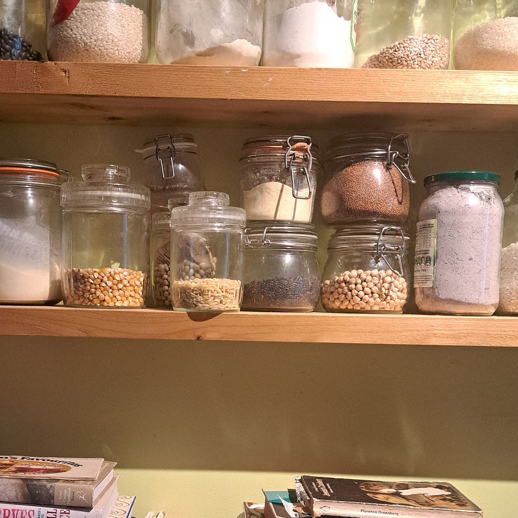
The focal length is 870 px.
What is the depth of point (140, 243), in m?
0.966
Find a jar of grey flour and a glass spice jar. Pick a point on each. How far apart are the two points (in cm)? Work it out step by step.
Jar of grey flour: at (459, 245), depth ≈ 90.1 cm
Glass spice jar: at (105, 239), depth ≈ 95.5 cm
Offset across the image ≈ 37.3 cm
Depth offset = 95.5 − 90.1 = 5.4 cm
Straight-line distance = √(offset across the image² + depth offset²) = √(37.3² + 5.4²) = 37.7 cm
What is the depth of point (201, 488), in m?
1.109
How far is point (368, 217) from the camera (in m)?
0.933
